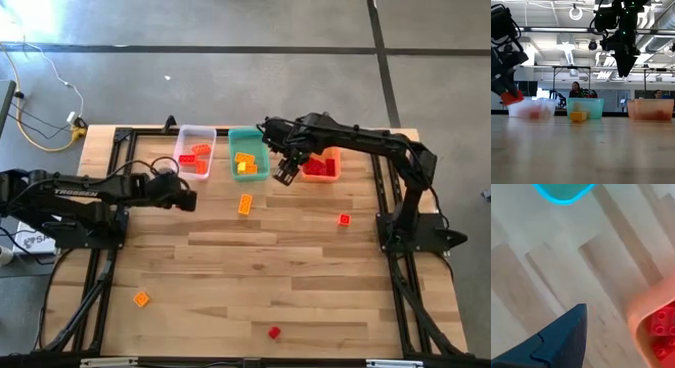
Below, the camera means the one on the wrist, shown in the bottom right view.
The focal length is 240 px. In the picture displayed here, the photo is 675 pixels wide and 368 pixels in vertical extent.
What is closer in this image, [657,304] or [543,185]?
[657,304]

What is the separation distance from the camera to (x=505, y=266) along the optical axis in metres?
0.240

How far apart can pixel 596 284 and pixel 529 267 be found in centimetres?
6.9

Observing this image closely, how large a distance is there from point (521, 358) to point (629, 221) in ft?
0.674

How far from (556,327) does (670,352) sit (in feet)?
0.634

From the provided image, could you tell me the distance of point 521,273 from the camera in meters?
0.242

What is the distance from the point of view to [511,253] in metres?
0.238

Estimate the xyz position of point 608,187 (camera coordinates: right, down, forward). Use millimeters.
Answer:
(26, -89, 234)

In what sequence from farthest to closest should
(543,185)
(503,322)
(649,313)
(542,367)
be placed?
(503,322) > (543,185) > (649,313) > (542,367)

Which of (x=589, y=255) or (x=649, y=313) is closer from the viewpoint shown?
(x=649, y=313)

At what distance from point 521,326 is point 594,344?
0.079 m

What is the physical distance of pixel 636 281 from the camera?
0.829 ft

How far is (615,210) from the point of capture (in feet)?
0.782

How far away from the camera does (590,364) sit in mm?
264

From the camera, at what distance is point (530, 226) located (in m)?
0.235

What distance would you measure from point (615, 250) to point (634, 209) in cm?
4.6

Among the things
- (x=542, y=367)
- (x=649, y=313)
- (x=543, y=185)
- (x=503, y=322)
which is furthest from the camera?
(x=503, y=322)

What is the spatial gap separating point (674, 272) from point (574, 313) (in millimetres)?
192

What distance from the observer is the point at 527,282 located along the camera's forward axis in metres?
0.244

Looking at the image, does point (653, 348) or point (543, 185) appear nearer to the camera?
point (543, 185)

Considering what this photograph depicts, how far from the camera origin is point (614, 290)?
0.252 meters

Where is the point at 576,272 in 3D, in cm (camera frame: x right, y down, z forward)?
(-0.5, -0.4, 24.6)

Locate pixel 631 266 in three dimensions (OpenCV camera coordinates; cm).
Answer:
(5.2, -1.0, 25.0)
